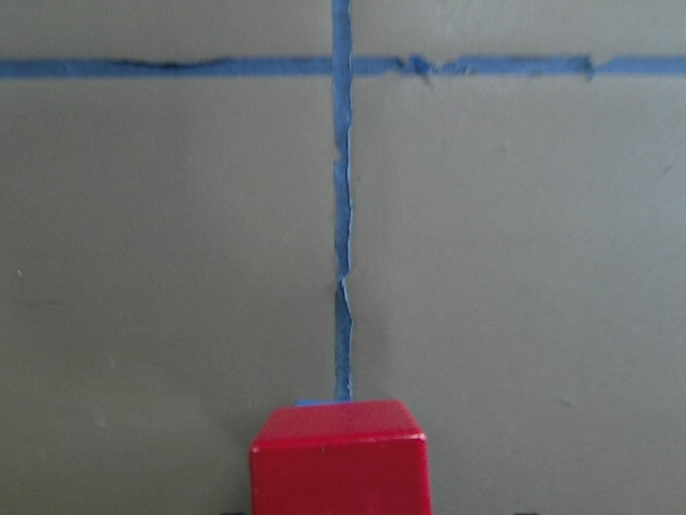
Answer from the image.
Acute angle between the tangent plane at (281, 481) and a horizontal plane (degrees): 4
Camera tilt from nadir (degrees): 5
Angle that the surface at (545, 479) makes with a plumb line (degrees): 90
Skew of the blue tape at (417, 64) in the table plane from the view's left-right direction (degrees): 1
